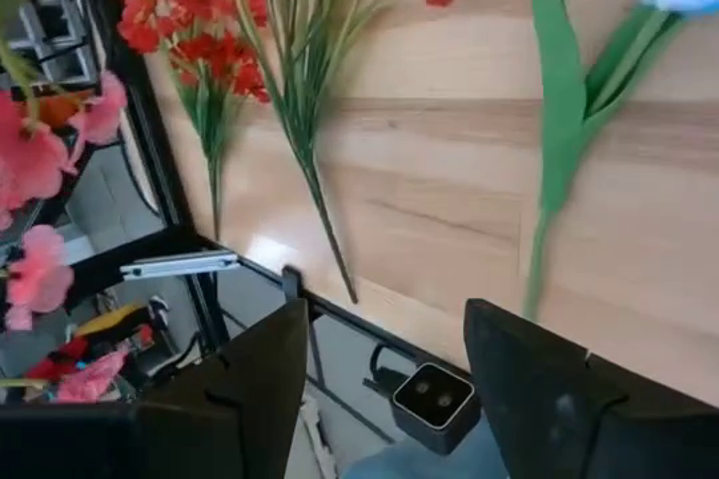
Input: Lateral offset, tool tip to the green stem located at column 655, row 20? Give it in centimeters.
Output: 9.6 right
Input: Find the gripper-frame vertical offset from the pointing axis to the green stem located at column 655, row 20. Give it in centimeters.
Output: 7.5 up
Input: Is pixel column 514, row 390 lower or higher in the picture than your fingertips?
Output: lower
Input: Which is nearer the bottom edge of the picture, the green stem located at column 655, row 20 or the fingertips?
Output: the fingertips
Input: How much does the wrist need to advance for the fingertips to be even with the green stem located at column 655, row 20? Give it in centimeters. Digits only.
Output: 6.8
